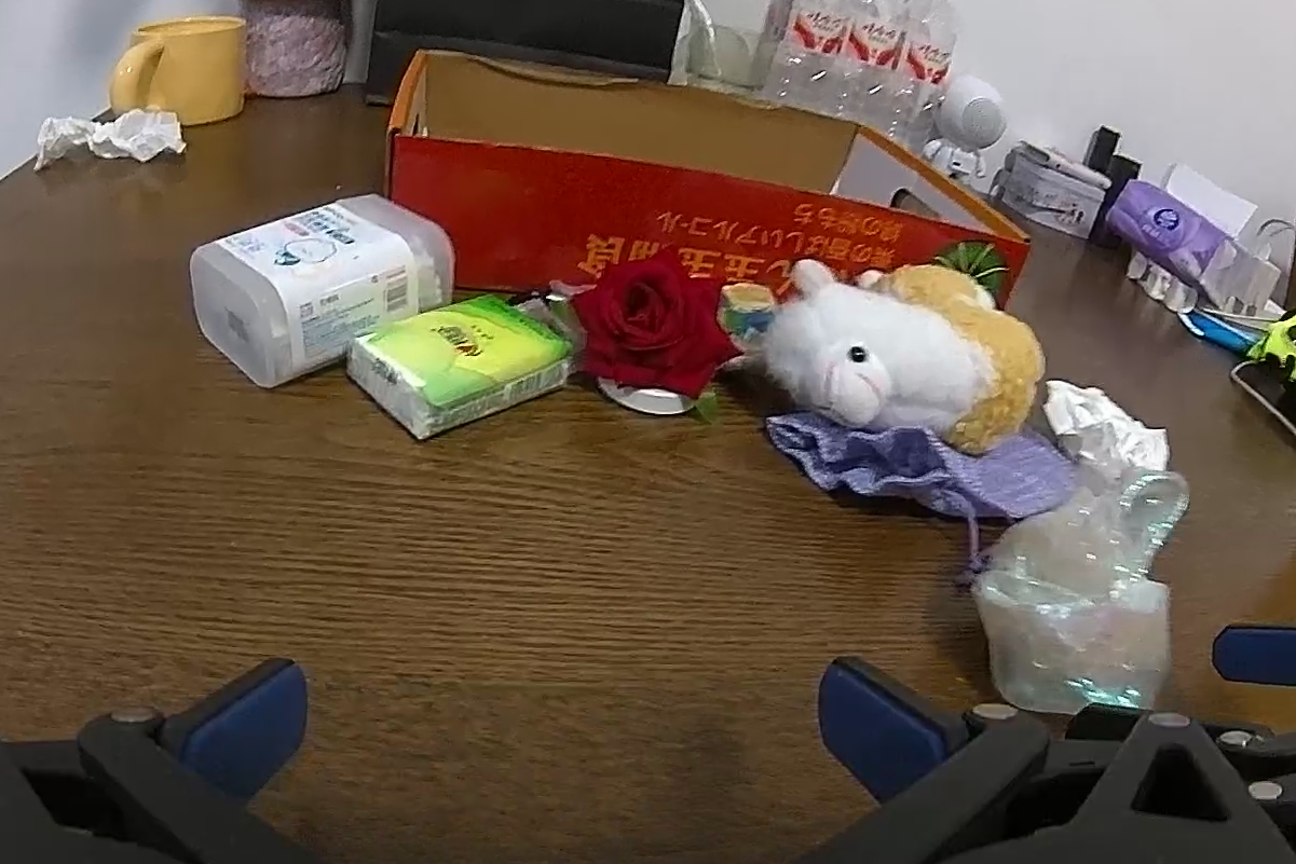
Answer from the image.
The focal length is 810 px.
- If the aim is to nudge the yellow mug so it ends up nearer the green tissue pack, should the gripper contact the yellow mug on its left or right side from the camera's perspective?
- Left.
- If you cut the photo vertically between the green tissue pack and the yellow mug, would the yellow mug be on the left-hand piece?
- Yes.
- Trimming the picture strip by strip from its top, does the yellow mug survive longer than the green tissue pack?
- No.
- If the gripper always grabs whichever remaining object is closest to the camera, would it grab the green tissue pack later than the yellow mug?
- No.
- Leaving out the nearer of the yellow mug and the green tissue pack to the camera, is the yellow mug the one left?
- Yes.
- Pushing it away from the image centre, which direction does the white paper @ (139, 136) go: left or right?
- Left.
